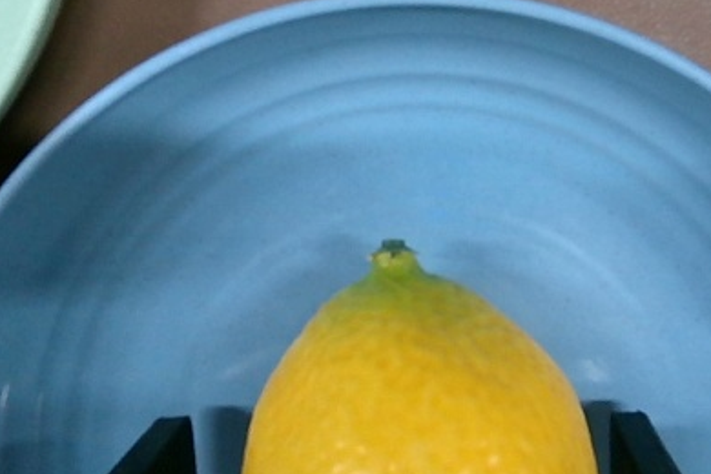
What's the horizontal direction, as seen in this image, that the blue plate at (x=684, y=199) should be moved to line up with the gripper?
left
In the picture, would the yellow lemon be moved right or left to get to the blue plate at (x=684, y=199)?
right
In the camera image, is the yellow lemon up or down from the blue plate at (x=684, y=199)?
down
